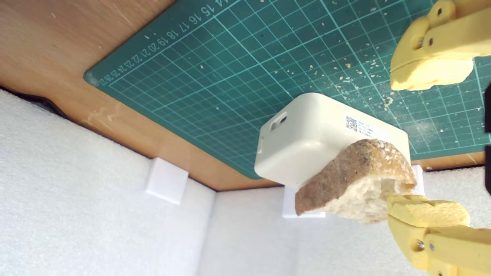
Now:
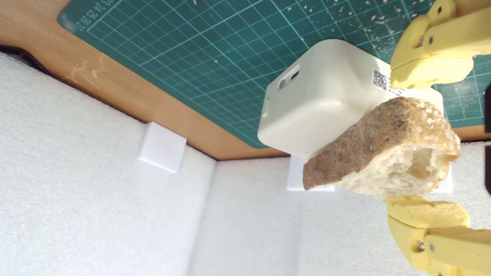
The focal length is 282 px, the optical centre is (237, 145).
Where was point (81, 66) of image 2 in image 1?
[98, 112]
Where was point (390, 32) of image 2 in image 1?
[356, 87]
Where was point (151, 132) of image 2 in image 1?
[157, 166]
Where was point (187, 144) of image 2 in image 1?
[189, 177]
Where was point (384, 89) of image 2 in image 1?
[355, 130]
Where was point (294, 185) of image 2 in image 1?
[288, 212]
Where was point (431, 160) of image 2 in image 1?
[395, 187]
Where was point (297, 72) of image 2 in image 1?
[285, 117]
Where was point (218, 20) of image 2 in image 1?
[220, 79]
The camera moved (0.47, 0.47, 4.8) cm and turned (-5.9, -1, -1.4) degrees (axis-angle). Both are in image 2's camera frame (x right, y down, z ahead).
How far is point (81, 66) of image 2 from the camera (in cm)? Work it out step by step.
Match in image 1: (98, 112)
Lens distortion: small
Corrected for the turn = (98, 112) rotated by (5.9, 1, 1.4) degrees = (103, 79)
Disparity in x = 103 - 81 = 22 px
Pixels from centre = 103 - 237 = -134 px
Depth = (focal length × move right - pixels from centre × move ahead) / disparity = (282 × 0.47 - (-134) × 4.8) / 22 = (132.54 - (-643.2)) / 22 = 775.74 / 22 = 35.3 cm
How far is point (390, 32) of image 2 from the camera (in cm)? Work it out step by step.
Match in image 1: (356, 87)
Lens distortion: small
Corrected for the turn = (356, 87) rotated by (5.9, 1, 1.4) degrees = (367, 59)
Disparity in y = 59 - 32 = 27 px
Pixels from centre = 59 - 145 = -86 px
Depth = (focal length × move down - pixels from centre × move ahead) / disparity = (282 × 0.47 - (-86) × 4.8) / 27 = (132.54 - (-412.8)) / 27 = 545.34 / 27 = 20.2 cm
